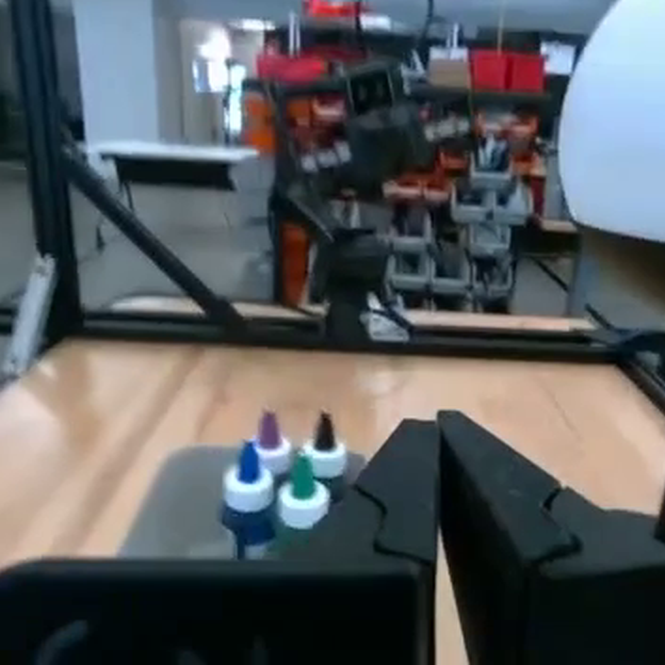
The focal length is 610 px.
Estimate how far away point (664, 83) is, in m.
0.255
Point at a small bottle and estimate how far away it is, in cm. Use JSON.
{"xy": [245, 517], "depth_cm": 34.5}
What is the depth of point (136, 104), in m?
4.591
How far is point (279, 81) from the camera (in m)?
2.476
